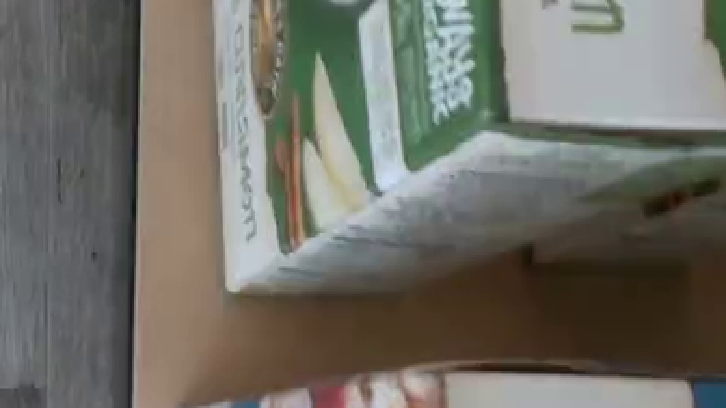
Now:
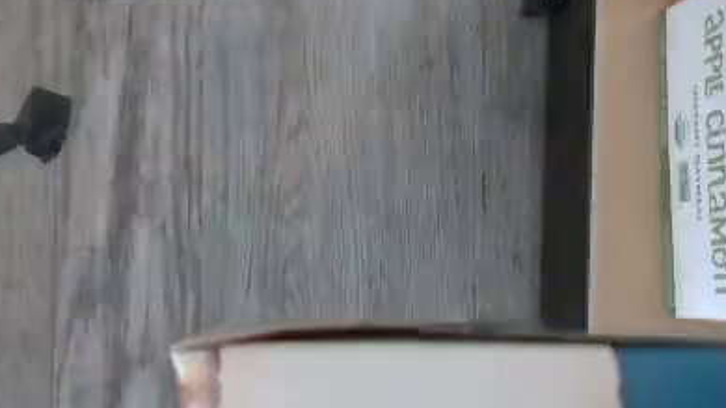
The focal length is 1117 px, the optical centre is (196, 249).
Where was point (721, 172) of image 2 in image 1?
[242, 95]
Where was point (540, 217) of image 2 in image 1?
[124, 210]
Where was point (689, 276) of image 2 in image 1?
[231, 233]
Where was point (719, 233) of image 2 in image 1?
[245, 168]
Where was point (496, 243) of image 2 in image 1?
[72, 239]
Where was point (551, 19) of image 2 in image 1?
out of view
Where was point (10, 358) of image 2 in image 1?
out of view
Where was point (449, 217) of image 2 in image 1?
[18, 209]
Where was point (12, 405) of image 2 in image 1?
out of view
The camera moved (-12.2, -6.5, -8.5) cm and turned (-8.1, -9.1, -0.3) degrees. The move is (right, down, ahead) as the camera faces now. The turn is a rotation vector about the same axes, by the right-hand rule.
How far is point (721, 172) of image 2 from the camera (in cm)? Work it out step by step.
Match in image 1: (242, 95)
Lens distortion: small
With the camera's turn undone = (242, 95) rotated by (8.1, 9.1, 0.3) degrees = (428, -75)
Parallax in x = 428 - 721 = -293 px
Pixels from centre = 428 - 196 = 232 px
Depth = (focal length · move right - pixels from centre · move ahead) / parallax = (1117 · (-12.2) - 232 · (-8.5)) / (-293) = (-13627.4 - (-1972)) / (-293) = -11655.4 / (-293) = 39.8 cm
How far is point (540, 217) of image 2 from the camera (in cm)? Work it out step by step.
Match in image 1: (124, 210)
Lens distortion: small
With the camera's turn undone = (124, 210) rotated by (8.1, 9.1, 0.3) degrees = (303, 49)
Parallax in x = 303 - 540 = -237 px
Pixels from centre = 303 - 196 = 107 px
Depth = (focal length · move right - pixels from centre · move ahead) / parallax = (1117 · (-12.2) - 107 · (-8.5)) / (-237) = (-13627.4 - (-909.5)) / (-237) = -12717.9 / (-237) = 53.7 cm
